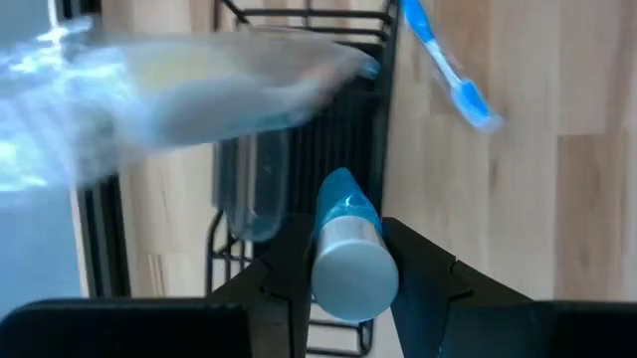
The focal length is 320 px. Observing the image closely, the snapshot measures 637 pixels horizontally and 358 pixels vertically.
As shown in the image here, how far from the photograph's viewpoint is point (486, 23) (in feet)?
0.682

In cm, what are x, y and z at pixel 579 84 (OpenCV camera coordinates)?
(16.7, -6.3, 20.5)

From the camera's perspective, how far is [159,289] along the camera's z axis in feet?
0.856

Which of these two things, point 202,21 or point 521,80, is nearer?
point 521,80

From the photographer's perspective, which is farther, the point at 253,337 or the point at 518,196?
the point at 518,196

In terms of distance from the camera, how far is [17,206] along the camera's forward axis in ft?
0.891

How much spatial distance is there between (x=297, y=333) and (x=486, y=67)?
0.701 ft

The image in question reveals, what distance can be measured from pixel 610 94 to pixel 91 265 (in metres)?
0.384

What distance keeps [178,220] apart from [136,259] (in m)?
0.051

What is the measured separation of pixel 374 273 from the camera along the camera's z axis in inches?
3.08

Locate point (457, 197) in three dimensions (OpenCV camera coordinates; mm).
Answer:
(94, 11, 222)

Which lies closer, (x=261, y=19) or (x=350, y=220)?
(x=350, y=220)

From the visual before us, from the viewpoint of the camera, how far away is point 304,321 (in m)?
0.073

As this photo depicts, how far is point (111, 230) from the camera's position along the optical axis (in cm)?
25.1

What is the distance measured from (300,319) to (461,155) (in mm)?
187

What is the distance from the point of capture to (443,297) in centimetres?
6.1

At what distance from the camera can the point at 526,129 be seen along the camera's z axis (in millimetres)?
212

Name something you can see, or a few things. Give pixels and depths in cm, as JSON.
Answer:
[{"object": "small teal bottle", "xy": [345, 233], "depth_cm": 8.3}]
